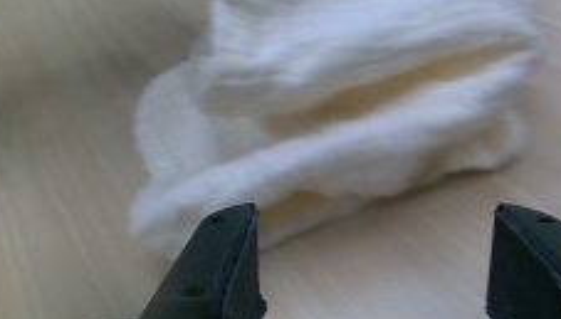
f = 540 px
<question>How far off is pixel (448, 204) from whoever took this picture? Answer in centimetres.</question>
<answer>19.2 centimetres</answer>
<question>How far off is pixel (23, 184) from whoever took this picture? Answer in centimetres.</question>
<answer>28.1 centimetres</answer>
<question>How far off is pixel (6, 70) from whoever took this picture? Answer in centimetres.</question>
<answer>37.7 centimetres</answer>
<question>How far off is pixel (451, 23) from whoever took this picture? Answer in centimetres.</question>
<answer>19.7 centimetres</answer>
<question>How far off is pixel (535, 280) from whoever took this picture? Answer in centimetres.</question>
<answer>7.8 centimetres</answer>
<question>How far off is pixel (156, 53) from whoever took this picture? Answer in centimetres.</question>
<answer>33.3 centimetres</answer>
